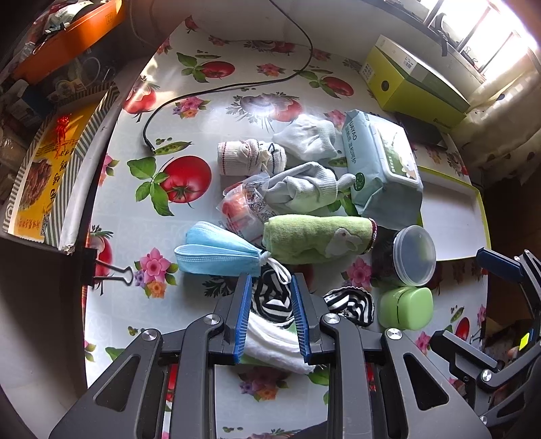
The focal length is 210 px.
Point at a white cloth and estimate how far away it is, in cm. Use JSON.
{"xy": [308, 137], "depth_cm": 23.8}
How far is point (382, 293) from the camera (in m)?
0.232
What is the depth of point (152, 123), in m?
0.255
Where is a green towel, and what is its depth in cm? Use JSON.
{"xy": [293, 238], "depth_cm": 18.7}
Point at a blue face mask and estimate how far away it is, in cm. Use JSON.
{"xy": [211, 250], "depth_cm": 19.2}
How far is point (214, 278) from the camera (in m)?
0.216
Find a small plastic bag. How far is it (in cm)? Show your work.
Pixel: (245, 212)
Opposite edges: (234, 232), (267, 173)
Size in the image = √((267 − 234)² + (232 − 173)²) = 68 px
Physical size ≈ 7.1 cm
Distance from the camera = focal length × physical size ÷ size in the image = 210 × 7.1 ÷ 68 = 21.9 cm
